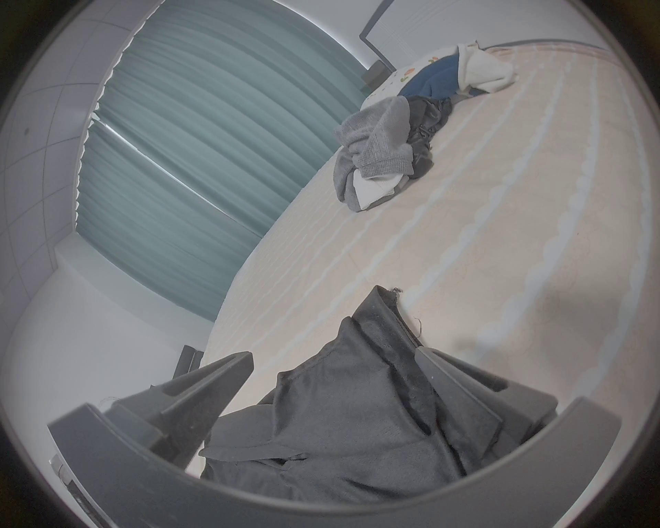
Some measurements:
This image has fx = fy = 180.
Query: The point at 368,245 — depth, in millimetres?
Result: Around 260 mm
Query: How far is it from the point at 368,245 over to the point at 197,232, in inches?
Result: Around 72.4 in
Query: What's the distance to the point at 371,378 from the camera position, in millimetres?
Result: Around 143 mm
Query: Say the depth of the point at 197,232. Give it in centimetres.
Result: Around 148.3 cm
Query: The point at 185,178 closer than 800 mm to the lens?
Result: Nope
